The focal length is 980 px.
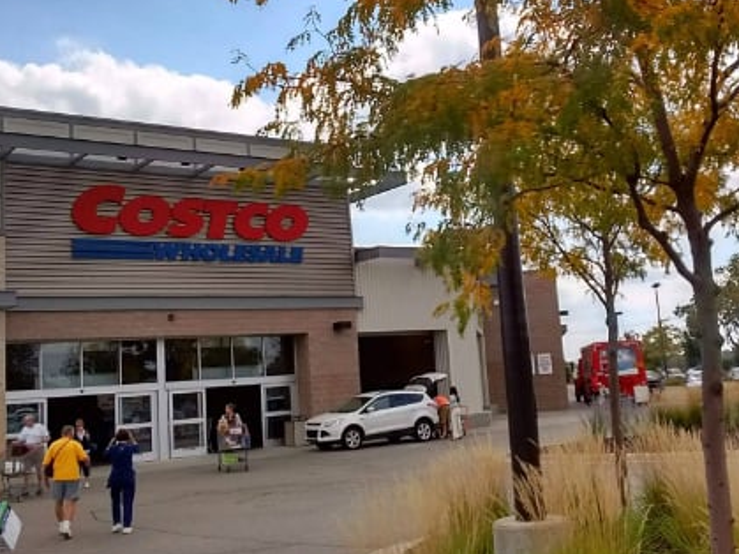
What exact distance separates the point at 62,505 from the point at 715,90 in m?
11.7

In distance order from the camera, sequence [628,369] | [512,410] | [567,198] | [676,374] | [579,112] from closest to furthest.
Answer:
[579,112] → [567,198] → [512,410] → [628,369] → [676,374]

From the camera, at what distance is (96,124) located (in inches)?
1071

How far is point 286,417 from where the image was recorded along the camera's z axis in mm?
30350

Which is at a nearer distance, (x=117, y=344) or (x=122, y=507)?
(x=122, y=507)

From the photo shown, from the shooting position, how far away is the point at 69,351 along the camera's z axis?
1042 inches

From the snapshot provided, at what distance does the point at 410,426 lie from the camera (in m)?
28.3

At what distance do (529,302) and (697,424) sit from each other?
23.1 m

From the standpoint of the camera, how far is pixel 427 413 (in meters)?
28.7

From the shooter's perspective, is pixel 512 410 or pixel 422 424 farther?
pixel 422 424

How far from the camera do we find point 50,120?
26631 mm

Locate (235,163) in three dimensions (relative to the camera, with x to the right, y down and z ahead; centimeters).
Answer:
(-380, -323, 2764)

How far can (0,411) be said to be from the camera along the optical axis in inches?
950

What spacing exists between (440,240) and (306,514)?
414 inches

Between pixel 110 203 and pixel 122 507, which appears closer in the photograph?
pixel 122 507

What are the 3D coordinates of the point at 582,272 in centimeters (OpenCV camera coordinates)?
(296, -6, 1355)

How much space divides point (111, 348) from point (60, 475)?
44.6ft

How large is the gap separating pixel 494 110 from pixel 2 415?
2199 centimetres

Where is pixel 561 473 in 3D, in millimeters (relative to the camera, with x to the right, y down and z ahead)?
(1503, 1535, 7697)

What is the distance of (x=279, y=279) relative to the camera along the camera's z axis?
29860mm

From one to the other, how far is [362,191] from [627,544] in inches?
123

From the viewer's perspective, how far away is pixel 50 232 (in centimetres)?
2579

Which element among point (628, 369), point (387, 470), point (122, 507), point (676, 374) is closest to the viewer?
point (122, 507)
